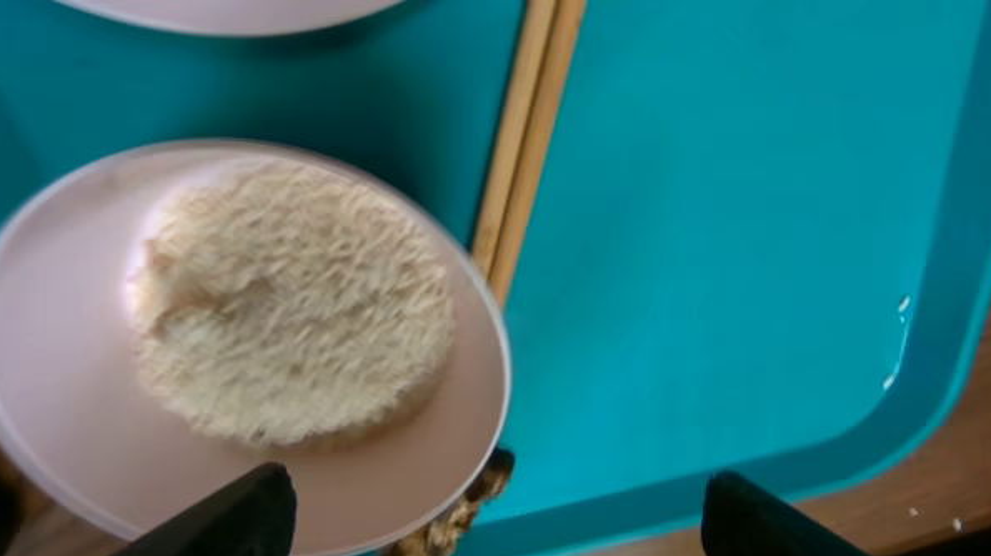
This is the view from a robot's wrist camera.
Horizontal side of the teal tray at (790, 158) where the fingertips appear: left
The displacement taking the glossy pale bowl at (117, 458) to the teal tray at (790, 158), expressed in the camera's left/right, up/down and forward/back, is 199mm to the right, 89mm up and 25mm forward.
